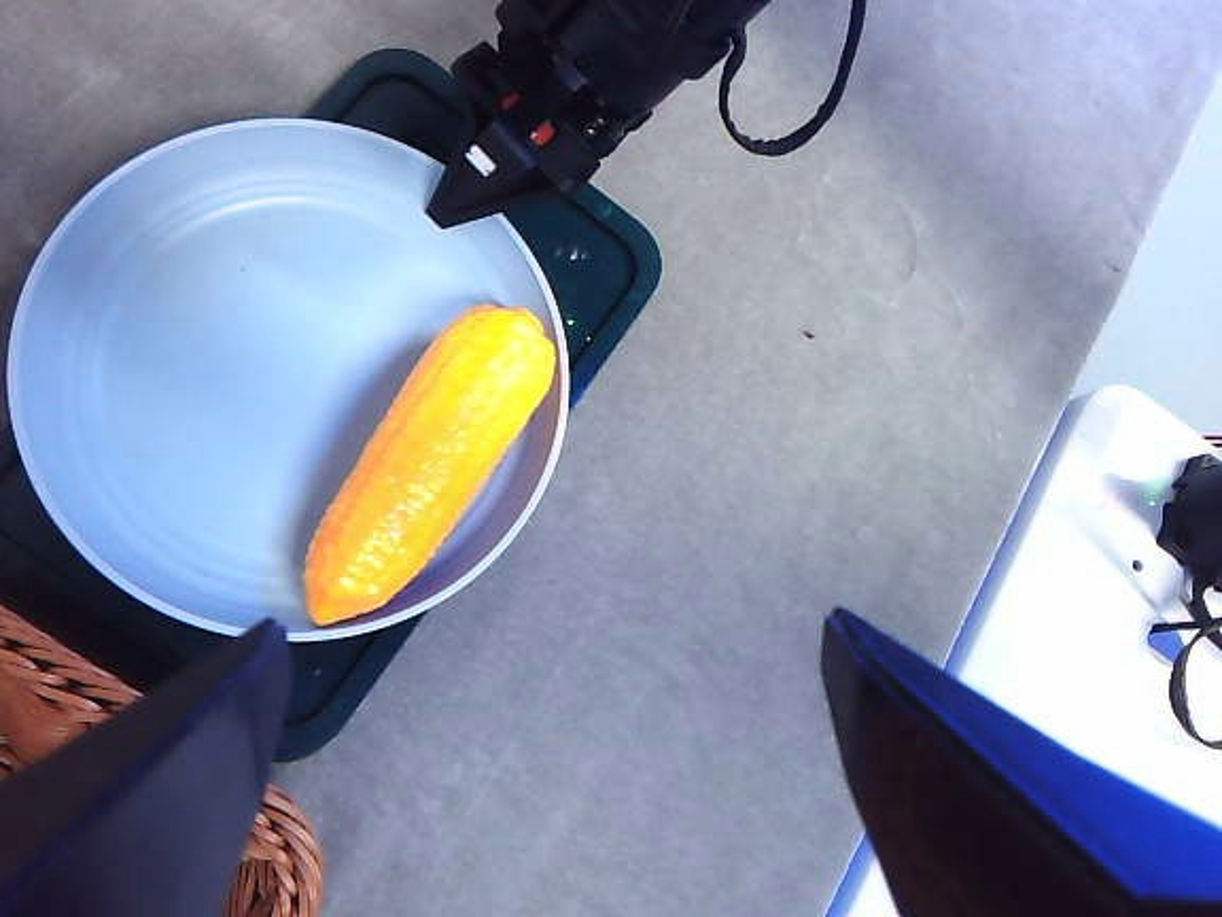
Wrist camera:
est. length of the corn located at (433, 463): 0.138 m
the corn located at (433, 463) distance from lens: 0.346 m
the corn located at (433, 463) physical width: 0.045 m
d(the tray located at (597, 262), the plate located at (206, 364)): 0.171 m
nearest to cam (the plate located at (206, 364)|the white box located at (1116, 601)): The plate
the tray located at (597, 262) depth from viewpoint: 0.433 m
